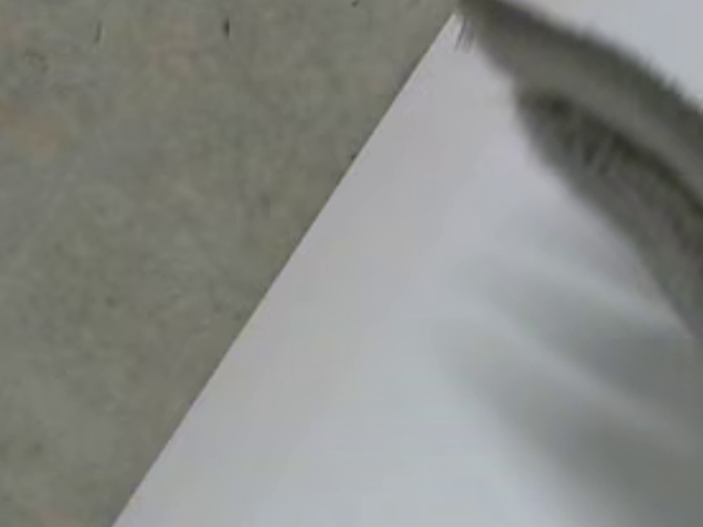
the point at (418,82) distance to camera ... 0.552 metres
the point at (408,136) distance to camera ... 0.516 metres
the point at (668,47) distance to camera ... 0.331 metres
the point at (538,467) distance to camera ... 0.274 metres
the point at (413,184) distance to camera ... 0.475 metres
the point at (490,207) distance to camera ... 0.389 metres
